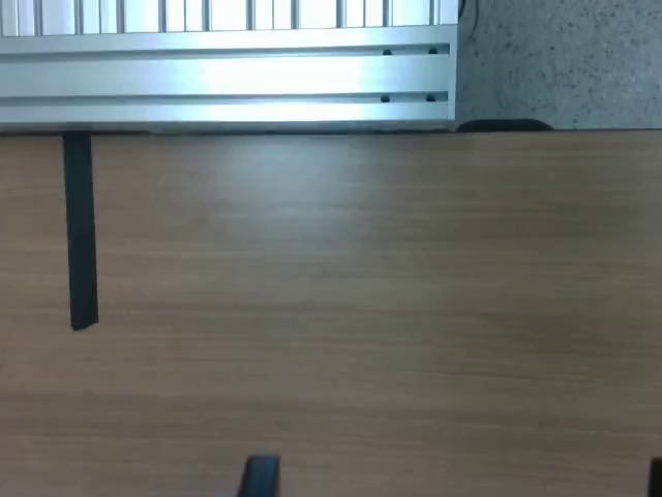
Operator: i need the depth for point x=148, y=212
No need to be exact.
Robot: Depth: 0.50 m.
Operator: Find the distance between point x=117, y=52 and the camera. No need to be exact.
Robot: I'd say 0.44 m.
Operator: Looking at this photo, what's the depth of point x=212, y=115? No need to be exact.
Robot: Approximately 0.44 m.
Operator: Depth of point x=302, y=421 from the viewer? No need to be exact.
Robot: Roughly 0.50 m from the viewpoint.
